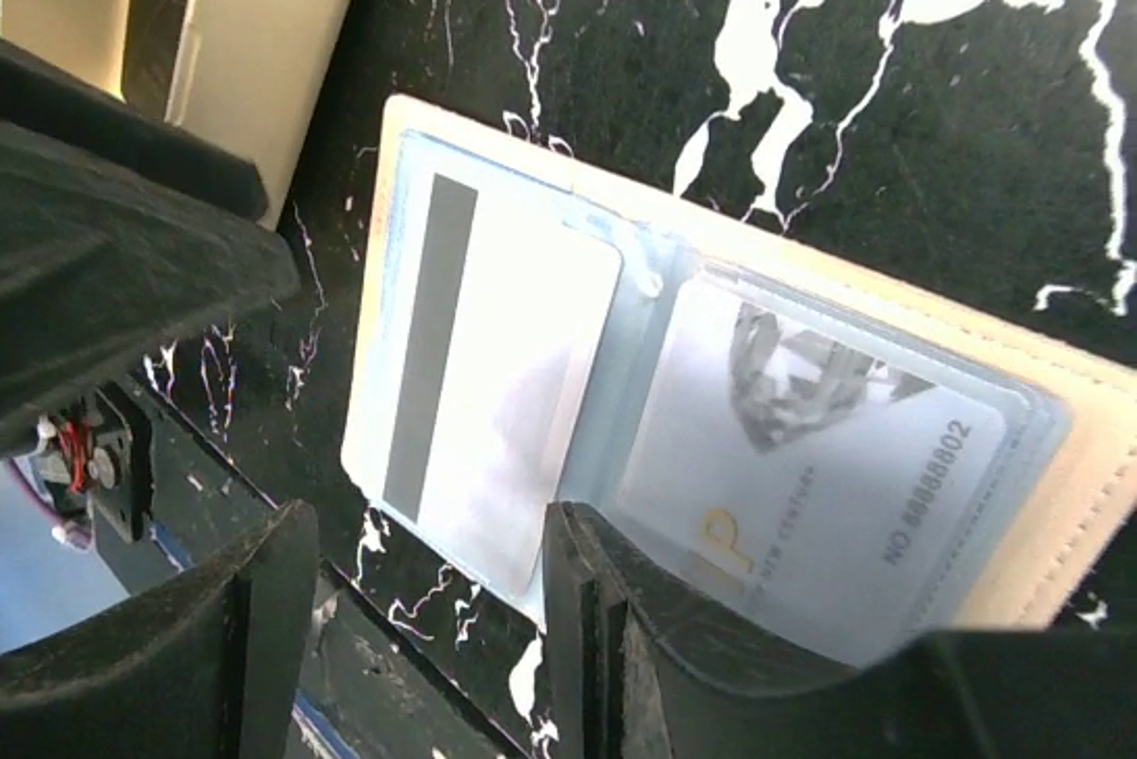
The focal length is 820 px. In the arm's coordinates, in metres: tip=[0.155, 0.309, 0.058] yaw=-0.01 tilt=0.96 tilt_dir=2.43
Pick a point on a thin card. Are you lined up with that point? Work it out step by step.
Thin card: pixel (830, 477)
Spot straight below the gripper: (550, 470)
Offset right in the image ≈ 0.057 m
Offset up in the image ≈ 0.016 m
Image right, in the arm's axes = (cos(yaw), sin(yaw)) = (cos(-0.01), sin(-0.01)) = (1.000, -0.010)
Image up, in the arm's axes = (-sin(yaw), cos(yaw)) = (0.010, 1.000)
Move = offset right · image right + offset up · image up = 0.057 · (1.000, -0.010) + 0.016 · (0.010, 1.000) = (0.057, 0.015) m
New position = tip + move = (0.155, 0.309) + (0.057, 0.015) = (0.212, 0.324) m
Distance to move = √(0.057² + 0.015²) = 0.059 m
Lined up (within 0.02 m)? 0.059 ≥ 0.02, so no
